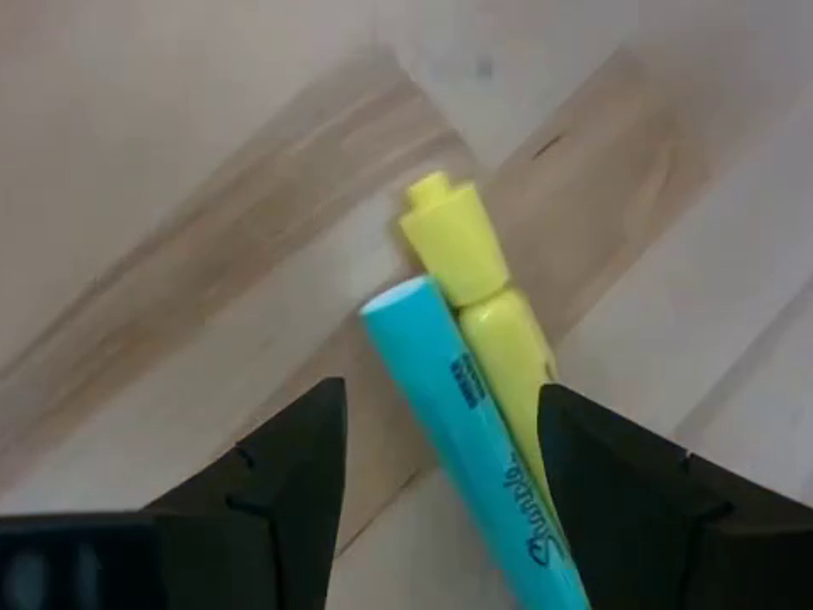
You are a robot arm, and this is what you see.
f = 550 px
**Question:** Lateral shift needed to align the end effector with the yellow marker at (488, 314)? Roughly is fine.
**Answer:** Something like 8 mm to the right.

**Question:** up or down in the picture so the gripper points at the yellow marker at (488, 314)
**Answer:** It has to go up to point at the yellow marker at (488, 314).

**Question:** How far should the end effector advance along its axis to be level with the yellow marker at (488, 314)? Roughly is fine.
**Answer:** The yellow marker at (488, 314) is 8 mm ahead.

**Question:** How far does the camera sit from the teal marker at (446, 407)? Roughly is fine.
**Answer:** Approximately 110 mm.

